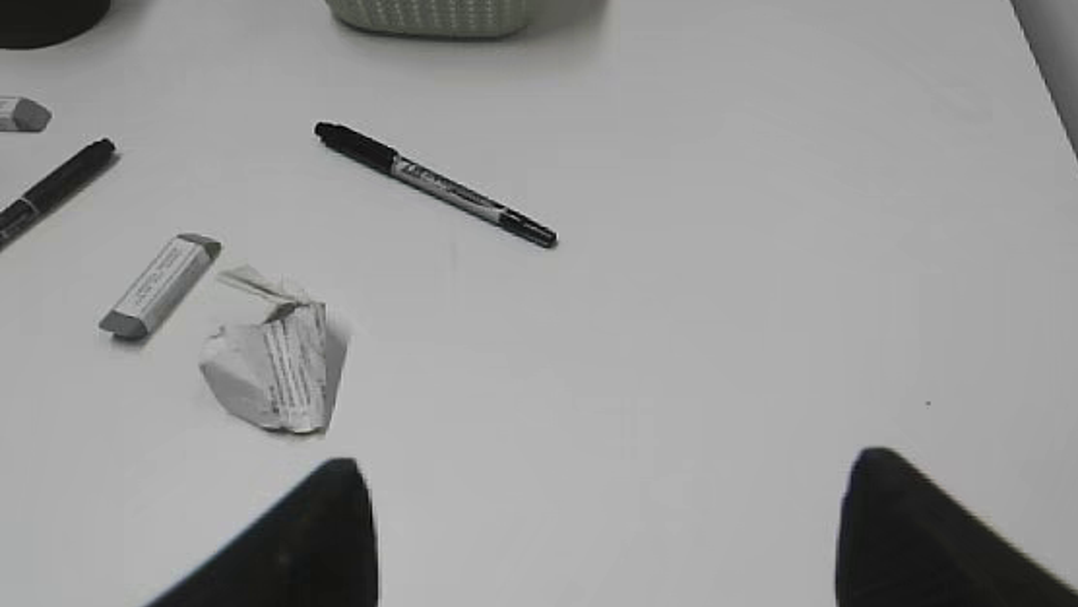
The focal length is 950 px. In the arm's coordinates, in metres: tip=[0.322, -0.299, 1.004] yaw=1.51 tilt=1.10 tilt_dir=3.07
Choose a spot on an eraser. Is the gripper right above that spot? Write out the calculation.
Eraser: pixel (187, 255)
Going straight down, the gripper lands: below the picture
Gap right in the picture ≈ -0.178 m
Gap up in the picture ≈ 0.235 m
Picture right, in the arm's axes = (cos(yaw), sin(yaw)) = (cos(1.51), sin(1.51)) = (0.061, 0.998)
Picture up, in the arm's axes = (-sin(yaw), cos(yaw)) = (-0.998, 0.061)
Move = gap right × picture right + gap up × picture up = -0.178 × (0.061, 0.998) + 0.235 × (-0.998, 0.061) = (-0.245, -0.163) m
Target = tip + move = (0.322, -0.299) + (-0.245, -0.163) = (0.077, -0.462) m
Distance to move = √((-0.245)² + (-0.163)²) = 0.294 m
Lined up (within 0.02 m)? 0.294 ≥ 0.02, so no
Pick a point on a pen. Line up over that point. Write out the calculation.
Pen: pixel (346, 142)
Going straight down, the gripper lands: below the picture
Gap right in the picture ≈ -0.122 m
Gap up in the picture ≈ 0.314 m
Picture right, in the arm's axes = (cos(yaw), sin(yaw)) = (cos(1.51), sin(1.51)) = (0.061, 0.998)
Picture up, in the arm's axes = (-sin(yaw), cos(yaw)) = (-0.998, 0.061)
Move = gap right × picture right + gap up × picture up = -0.122 × (0.061, 0.998) + 0.314 × (-0.998, 0.061) = (-0.321, -0.103) m
Target = tip + move = (0.322, -0.299) + (-0.321, -0.103) = (0.001, -0.402) m
Distance to move = √((-0.321)² + (-0.103)²) = 0.337 m
Lined up before the move (within 0.02 m)? 0.337 ≥ 0.02, so no
